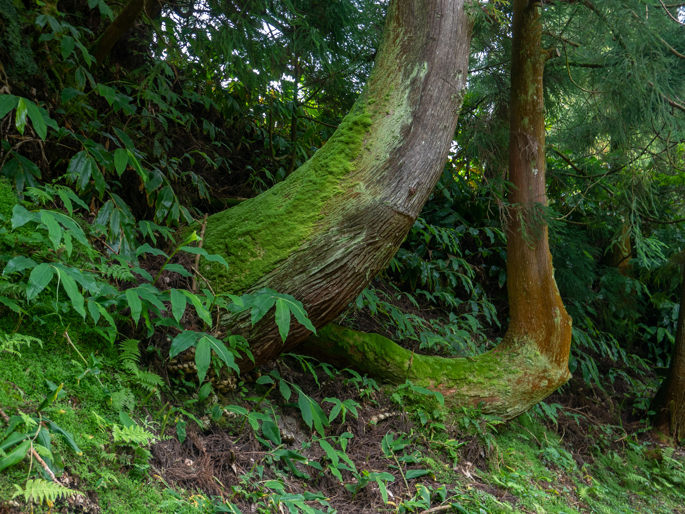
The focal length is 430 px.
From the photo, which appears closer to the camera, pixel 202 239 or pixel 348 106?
pixel 202 239

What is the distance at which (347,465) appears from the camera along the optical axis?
8.74ft

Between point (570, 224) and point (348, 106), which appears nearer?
point (348, 106)

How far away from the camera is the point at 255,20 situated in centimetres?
361

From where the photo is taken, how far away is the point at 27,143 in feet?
8.32

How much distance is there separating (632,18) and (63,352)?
4653 mm

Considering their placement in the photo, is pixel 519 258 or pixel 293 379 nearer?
pixel 293 379

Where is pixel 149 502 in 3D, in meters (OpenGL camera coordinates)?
(-0.76, -0.96, -1.69)

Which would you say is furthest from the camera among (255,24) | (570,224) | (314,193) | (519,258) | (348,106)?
(570,224)

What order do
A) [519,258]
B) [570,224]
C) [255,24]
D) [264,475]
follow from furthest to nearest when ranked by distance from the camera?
[570,224]
[519,258]
[255,24]
[264,475]

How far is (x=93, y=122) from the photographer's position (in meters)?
2.81

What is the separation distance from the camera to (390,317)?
15.0 ft

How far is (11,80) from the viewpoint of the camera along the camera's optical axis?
2459 millimetres

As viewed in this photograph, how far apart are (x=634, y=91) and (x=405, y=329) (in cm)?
302

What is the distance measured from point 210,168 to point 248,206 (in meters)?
1.77

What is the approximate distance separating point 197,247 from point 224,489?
1.42m

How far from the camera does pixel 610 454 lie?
4.76 metres

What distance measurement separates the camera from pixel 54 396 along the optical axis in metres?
1.65

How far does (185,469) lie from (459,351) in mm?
3085

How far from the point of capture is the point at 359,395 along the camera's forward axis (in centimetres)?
345

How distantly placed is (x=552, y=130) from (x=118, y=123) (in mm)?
5517

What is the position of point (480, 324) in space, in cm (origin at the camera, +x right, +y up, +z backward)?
(167, -82, -523)

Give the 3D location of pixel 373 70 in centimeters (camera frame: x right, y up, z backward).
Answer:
(22, 134, -310)
